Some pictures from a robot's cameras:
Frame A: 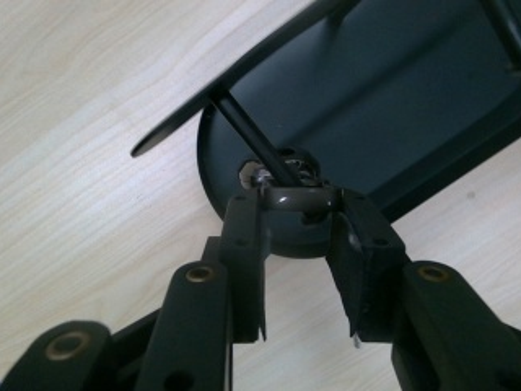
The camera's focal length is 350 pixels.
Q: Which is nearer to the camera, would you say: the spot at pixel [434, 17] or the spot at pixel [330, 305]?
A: The spot at pixel [434, 17]
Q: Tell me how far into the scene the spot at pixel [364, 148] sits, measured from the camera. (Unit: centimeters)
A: 26.8cm
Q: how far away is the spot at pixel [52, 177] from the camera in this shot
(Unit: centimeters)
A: 26.5cm
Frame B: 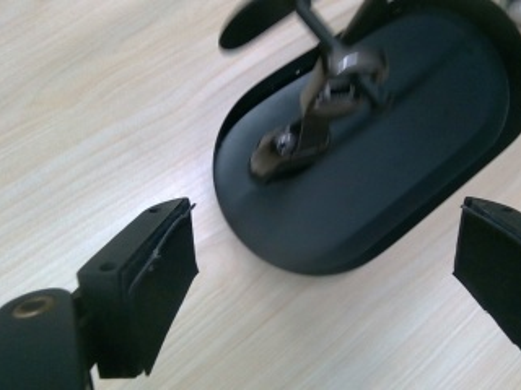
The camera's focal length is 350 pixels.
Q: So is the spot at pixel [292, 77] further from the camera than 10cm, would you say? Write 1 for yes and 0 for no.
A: 1
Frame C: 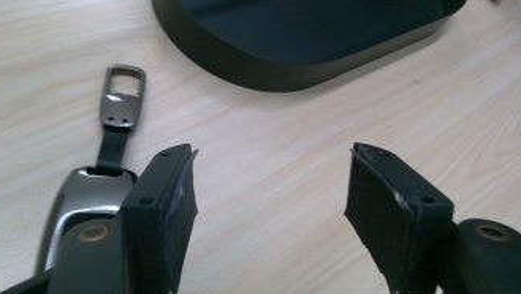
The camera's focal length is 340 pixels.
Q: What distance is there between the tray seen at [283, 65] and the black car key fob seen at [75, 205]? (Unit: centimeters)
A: 12.9cm
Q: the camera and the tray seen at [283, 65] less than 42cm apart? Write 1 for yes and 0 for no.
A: 1
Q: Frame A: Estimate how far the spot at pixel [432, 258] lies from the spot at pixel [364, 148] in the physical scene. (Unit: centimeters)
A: 10.8cm
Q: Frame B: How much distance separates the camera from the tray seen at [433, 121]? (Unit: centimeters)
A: 29.5cm
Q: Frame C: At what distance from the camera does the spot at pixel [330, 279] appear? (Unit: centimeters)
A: 18.2cm
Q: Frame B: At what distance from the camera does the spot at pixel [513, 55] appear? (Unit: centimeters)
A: 29.4cm
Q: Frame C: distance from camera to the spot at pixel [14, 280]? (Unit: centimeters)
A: 13.3cm
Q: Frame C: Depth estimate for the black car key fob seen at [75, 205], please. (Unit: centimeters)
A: 13.3cm
